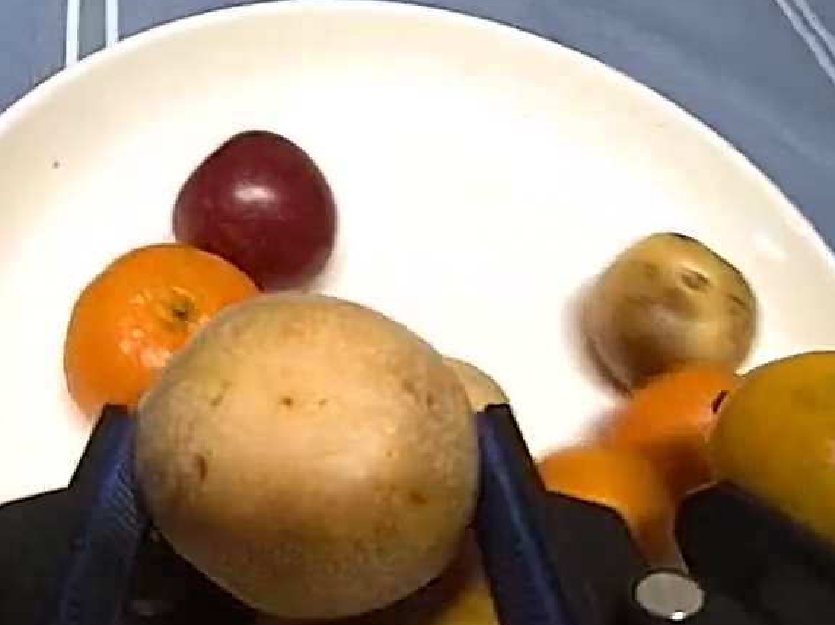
If the rule is 'grab the tan round fruit located at (305, 452) unless it is closer to the camera than the dark red apple', should the tan round fruit located at (305, 452) be grabbed?
[a] no [b] yes
Answer:
[a]
Suppose a leash fixed at the camera lets a toy go as far as the tan round fruit located at (305, 452) at most. Could the toy get to the dark red apple?
[a] yes [b] no
Answer:
[b]
Suppose a half-photo thumbnail must exclude the dark red apple. Which half, right or left, should it show?
[a] right [b] left
Answer:
[a]
The dark red apple would end up on which side, left or right, if the picture were turned through 180°?
[a] right [b] left
Answer:
[a]
